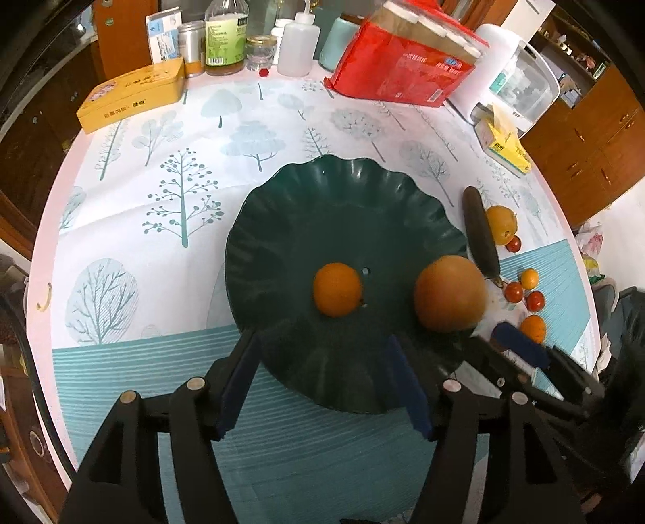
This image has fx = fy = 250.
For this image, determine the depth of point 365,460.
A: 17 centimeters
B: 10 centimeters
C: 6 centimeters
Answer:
A: 17 centimeters
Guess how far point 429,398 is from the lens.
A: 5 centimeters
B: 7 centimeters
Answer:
B: 7 centimeters
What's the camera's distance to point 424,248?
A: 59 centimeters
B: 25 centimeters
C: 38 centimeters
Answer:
B: 25 centimeters
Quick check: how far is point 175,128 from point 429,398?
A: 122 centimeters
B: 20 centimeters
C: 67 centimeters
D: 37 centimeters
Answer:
D: 37 centimeters
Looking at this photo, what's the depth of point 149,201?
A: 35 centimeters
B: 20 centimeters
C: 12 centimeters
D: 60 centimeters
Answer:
B: 20 centimeters
